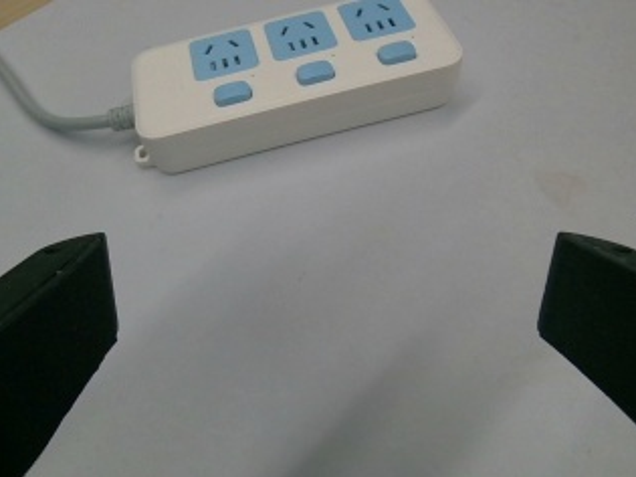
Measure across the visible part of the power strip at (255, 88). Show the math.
Real span ≈ 16.6 cm
Opposite edges: (136, 118), (455, 39)
Span in pixels = √((455 - 136)² + (118 - 39)²) = 329 px
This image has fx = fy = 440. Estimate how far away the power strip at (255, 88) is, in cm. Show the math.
Distance = focal length × real span / span in pixels = 440 × 16.6 / 329 = 22.2 cm
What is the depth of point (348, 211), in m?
0.211
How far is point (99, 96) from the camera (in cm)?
27.0
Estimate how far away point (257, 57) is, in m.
0.227
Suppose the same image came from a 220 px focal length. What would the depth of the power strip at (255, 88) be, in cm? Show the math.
Distance = focal length × real span / span in pixels = 220 × 16.6 / 329 = 11.1 cm
